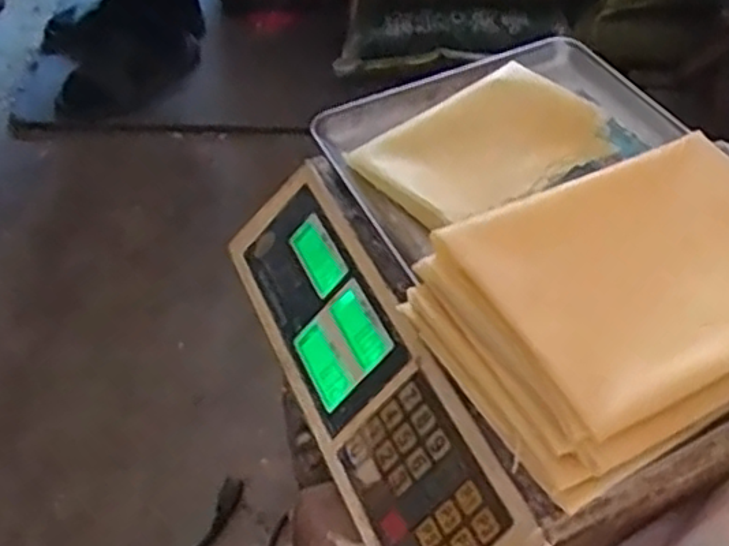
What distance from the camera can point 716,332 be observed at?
15.88 inches

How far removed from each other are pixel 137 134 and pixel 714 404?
4.233ft

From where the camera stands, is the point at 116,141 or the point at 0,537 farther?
the point at 116,141

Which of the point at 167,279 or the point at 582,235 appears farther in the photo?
the point at 167,279

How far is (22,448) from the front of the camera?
1055 millimetres

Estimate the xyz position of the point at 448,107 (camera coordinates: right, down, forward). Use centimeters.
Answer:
(6.1, -12.0, 59.1)

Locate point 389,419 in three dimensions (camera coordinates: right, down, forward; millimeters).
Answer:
(16, 87, 502)

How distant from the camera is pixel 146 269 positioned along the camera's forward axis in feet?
4.182

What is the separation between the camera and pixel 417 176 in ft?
1.855

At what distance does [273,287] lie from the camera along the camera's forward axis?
62.7 cm

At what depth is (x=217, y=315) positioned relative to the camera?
1.186m

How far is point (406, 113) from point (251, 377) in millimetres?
589

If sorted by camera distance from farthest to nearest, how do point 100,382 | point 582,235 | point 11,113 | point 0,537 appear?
point 11,113
point 100,382
point 0,537
point 582,235

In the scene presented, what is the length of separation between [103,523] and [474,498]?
0.688 meters

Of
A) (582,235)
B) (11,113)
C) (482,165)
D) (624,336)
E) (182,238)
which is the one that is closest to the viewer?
(624,336)

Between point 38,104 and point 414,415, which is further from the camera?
point 38,104

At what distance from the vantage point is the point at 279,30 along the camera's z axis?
163.3cm

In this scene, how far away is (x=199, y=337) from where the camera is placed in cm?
116.1

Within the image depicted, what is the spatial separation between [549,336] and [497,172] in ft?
0.688

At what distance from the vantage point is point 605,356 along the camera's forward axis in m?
0.390

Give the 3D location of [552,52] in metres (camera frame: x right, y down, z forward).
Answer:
(0.152, -0.178, 0.655)

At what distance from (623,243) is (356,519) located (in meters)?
0.221

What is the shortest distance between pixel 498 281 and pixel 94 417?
0.806 meters
